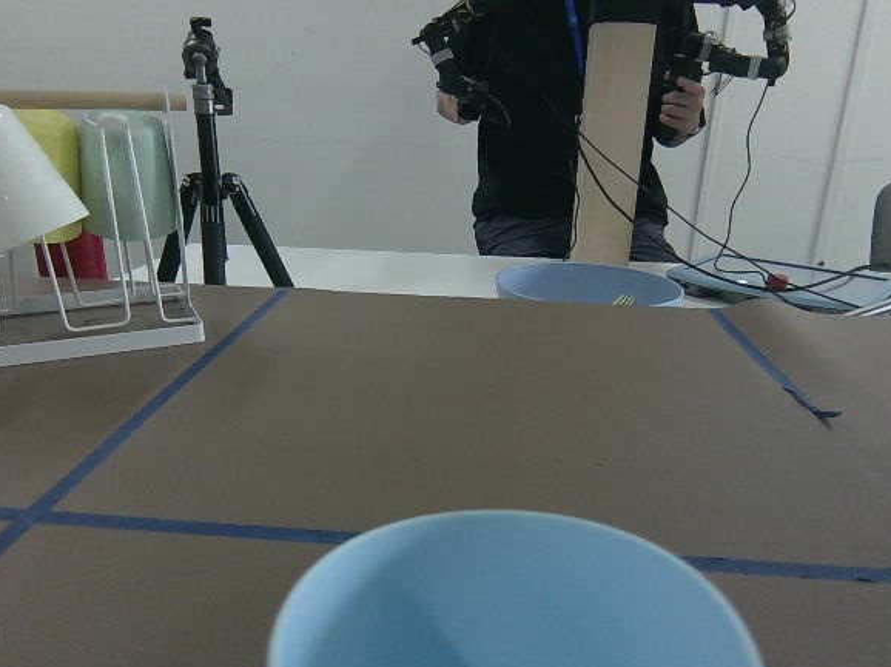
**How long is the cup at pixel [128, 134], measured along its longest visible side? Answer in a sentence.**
It's 4 inches long.

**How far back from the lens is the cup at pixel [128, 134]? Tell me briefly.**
Around 20 inches.

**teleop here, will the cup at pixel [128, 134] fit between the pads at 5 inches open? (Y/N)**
Y

